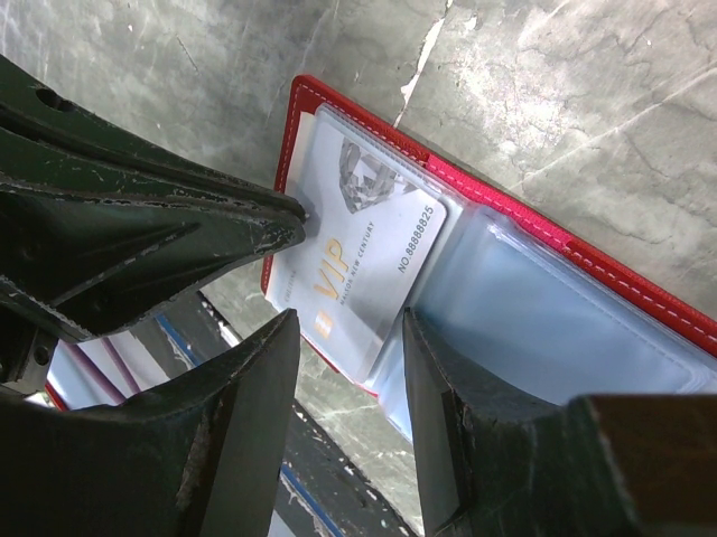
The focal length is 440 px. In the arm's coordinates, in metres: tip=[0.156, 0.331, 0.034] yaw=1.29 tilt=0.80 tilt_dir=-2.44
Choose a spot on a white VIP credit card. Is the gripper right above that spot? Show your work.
White VIP credit card: at (374, 223)
Where the gripper would land: (369, 309)
Error right in the image ≈ 0.001 m
Error up in the image ≈ 0.033 m
Image right, in the arm's axes = (cos(yaw), sin(yaw)) = (cos(1.29), sin(1.29)) = (0.277, 0.961)
Image up, in the arm's axes = (-sin(yaw), cos(yaw)) = (-0.961, 0.277)
Move = error right · image right + error up · image up = 0.001 · (0.277, 0.961) + 0.033 · (-0.961, 0.277) = (-0.031, 0.010) m
Goal = tip + move = (0.156, 0.331) + (-0.031, 0.010) = (0.125, 0.341) m
Distance to move = √((-0.031)² + 0.010²) = 0.033 m
Lined up (within 0.02 m)? 0.033 ≥ 0.02, so no
